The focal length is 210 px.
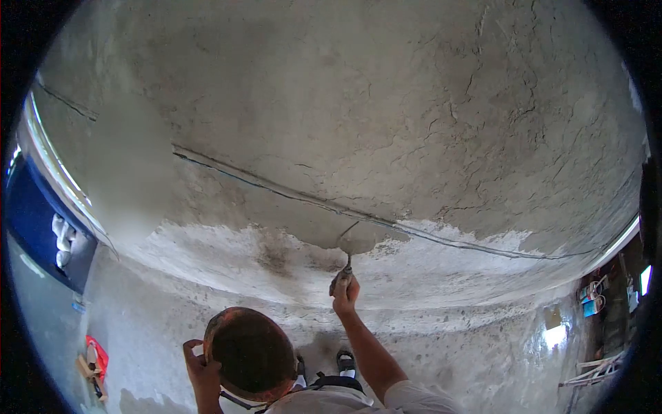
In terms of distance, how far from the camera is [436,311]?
4.206ft

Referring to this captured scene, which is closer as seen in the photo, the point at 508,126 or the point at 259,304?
the point at 508,126

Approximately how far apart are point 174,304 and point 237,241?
1260 millimetres

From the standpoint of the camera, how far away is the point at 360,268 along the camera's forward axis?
65.1 cm

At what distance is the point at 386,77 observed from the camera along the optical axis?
20.3cm

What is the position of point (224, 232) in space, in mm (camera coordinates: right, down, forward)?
(-301, 59, 546)

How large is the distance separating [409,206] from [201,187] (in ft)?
1.41

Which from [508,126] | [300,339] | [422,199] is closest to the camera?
[508,126]

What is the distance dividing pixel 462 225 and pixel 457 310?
4.186 ft

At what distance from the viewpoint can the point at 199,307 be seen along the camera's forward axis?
49.10 inches

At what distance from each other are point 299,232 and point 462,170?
1.218ft

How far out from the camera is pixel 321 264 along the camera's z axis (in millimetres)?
651

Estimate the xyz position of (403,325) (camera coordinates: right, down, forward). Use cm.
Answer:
(50.6, 80.1, 127.3)

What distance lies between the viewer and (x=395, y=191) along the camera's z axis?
14.22 inches

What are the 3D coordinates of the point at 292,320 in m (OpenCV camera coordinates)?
(-0.260, 0.733, 1.276)

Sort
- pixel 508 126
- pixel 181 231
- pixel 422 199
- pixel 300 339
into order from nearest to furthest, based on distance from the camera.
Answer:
pixel 508 126
pixel 422 199
pixel 181 231
pixel 300 339

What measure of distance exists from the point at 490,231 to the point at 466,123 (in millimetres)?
335

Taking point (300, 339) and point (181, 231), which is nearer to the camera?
point (181, 231)

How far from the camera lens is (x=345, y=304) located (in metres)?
0.52

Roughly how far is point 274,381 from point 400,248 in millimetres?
501

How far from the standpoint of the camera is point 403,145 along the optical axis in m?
0.28

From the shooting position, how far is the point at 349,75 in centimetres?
20.6

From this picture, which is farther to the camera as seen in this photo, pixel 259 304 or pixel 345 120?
pixel 259 304
